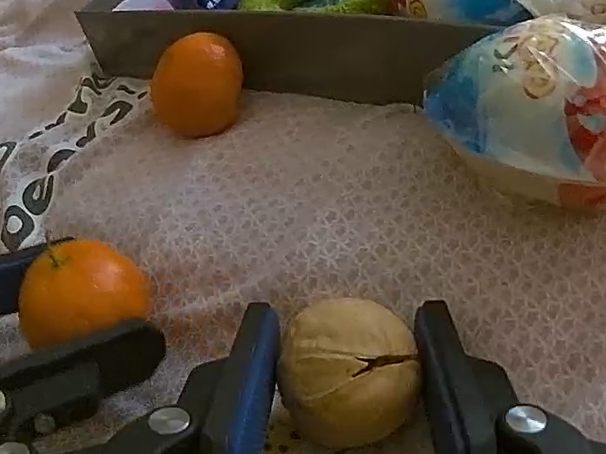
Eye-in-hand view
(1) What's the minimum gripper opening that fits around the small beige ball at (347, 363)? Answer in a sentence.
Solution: It measures about 2.9 centimetres.
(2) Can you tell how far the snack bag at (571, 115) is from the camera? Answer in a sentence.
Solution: The depth is 11.4 centimetres.
